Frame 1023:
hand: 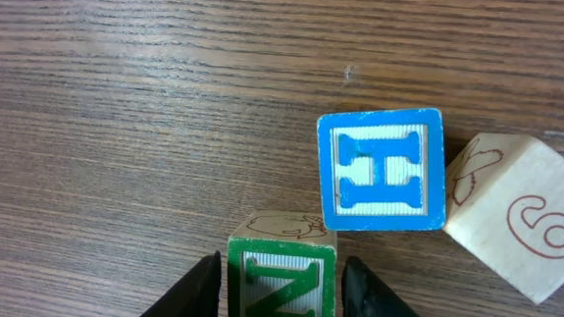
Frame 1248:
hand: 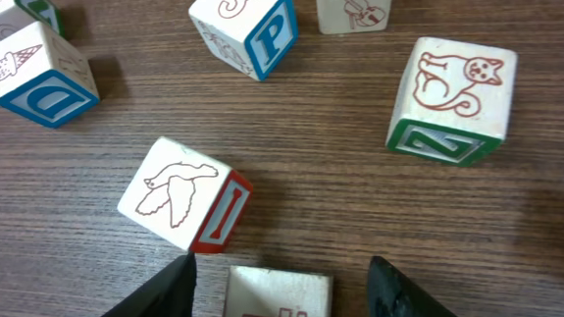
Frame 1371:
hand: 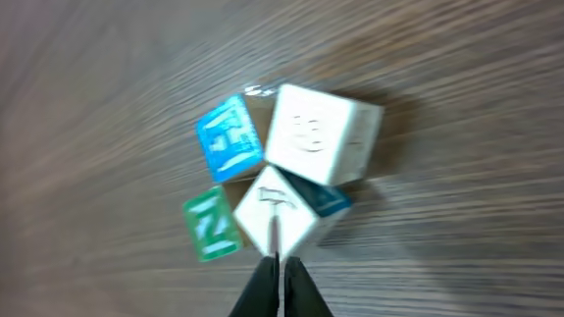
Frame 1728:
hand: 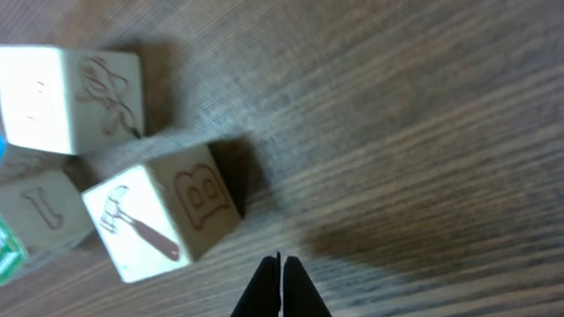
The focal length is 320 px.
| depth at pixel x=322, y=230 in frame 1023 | 9 cm. |
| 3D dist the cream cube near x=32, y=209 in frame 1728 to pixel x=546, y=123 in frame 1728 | 17 cm. |
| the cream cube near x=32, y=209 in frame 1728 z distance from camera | 12 cm. |
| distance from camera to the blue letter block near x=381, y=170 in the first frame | 8 cm. |
